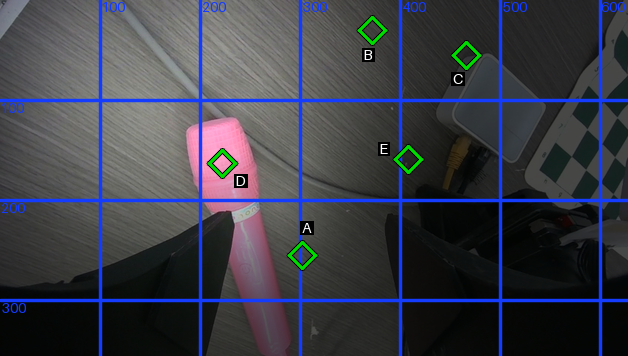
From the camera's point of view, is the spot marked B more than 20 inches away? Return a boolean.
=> false
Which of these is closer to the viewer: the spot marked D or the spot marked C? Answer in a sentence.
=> Looking at the spot marked D and the spot marked C, what sits nearer the lens is the spot marked D.
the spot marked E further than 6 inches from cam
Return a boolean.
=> true
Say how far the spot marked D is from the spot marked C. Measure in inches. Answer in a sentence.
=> The 3D distance between the spot marked D and the spot marked C comes to 9.9 inches.
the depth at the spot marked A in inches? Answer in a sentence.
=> The photo places the spot marked A at a depth of 11.6 inches.
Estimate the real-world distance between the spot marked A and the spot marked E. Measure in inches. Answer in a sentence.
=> Going straight from the spot marked A to the spot marked E covers 5.4 inches.
